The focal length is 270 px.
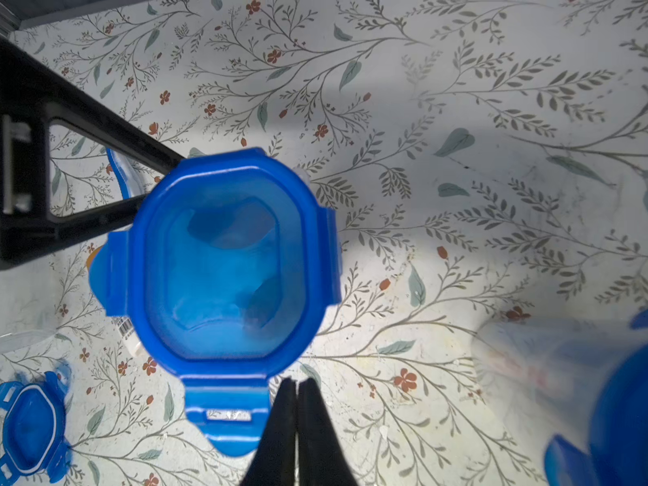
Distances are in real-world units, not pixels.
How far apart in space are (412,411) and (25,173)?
0.828 feet

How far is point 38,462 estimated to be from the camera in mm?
264

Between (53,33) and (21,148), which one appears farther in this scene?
(53,33)

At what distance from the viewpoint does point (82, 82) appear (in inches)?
14.32

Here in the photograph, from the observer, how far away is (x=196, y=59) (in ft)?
1.057

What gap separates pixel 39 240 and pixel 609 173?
0.332 meters

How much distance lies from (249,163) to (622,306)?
259 mm

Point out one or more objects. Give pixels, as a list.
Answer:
- blue clip lid (223,261)
- lidless clear jar (3,311)

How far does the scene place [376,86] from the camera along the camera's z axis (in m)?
0.267

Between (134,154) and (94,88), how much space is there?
1.276ft

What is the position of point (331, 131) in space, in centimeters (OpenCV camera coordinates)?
(0.6, -10.3, 26.9)

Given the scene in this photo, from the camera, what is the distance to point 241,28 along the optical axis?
31.5 centimetres

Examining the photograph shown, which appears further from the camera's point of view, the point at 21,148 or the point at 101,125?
the point at 101,125

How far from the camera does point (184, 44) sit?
33.2 cm

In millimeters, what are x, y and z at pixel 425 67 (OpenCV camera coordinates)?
(93, -153, 260)

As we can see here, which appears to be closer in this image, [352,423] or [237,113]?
[352,423]

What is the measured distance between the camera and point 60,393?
0.924ft

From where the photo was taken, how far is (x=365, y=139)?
0.854 feet
